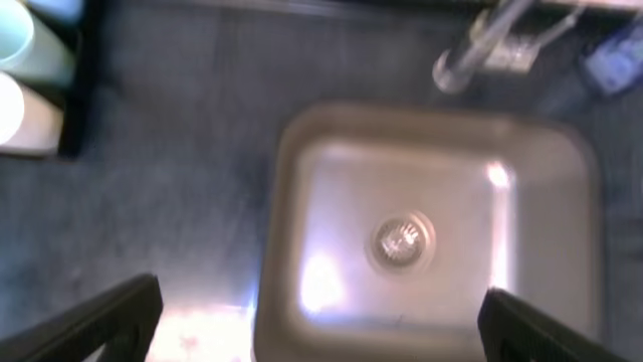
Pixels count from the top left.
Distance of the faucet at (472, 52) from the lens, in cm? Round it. 38 centimetres
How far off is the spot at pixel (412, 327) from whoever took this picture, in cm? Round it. 42 centimetres
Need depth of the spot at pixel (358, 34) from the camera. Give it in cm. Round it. 48 centimetres
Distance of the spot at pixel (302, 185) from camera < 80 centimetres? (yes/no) Yes
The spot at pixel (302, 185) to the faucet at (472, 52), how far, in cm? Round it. 26 centimetres
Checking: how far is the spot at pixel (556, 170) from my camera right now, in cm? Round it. 47 centimetres
